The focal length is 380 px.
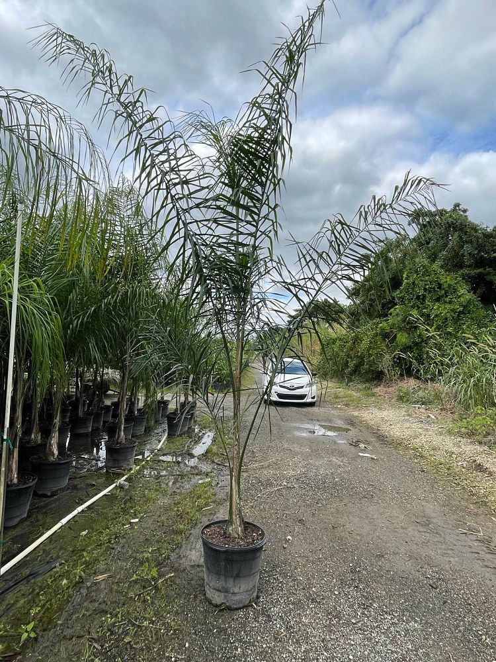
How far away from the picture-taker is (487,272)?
11.0m

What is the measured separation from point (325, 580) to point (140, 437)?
4.41 metres

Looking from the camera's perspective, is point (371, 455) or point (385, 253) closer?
point (385, 253)

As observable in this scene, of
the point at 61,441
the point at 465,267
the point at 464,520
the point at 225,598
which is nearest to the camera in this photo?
the point at 225,598

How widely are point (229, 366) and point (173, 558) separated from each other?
5.04 ft

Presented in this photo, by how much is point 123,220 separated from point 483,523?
4217 millimetres

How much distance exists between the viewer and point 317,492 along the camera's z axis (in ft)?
13.5

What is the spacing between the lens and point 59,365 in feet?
9.49

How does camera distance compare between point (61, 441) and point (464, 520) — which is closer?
point (464, 520)

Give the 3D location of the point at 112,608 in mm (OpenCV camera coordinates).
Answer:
(-794, 1616, 2227)

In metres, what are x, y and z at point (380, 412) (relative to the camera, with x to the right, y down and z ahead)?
(3.10, 1.89, 8.91)

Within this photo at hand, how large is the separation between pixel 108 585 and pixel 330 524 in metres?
1.91

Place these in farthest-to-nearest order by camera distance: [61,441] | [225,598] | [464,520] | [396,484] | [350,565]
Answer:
[61,441], [396,484], [464,520], [350,565], [225,598]

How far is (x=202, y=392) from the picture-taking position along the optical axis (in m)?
2.49

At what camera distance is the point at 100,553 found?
110 inches

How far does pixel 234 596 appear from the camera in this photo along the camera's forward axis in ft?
7.40

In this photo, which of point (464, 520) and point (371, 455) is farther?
point (371, 455)

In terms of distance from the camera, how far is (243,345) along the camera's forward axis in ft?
8.27

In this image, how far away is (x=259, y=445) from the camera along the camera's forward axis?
6.03 meters

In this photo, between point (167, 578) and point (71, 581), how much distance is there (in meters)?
0.61

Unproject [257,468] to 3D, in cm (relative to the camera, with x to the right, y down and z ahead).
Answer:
(12, 175, 487)

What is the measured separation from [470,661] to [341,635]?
0.63m

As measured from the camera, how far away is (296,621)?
7.14ft
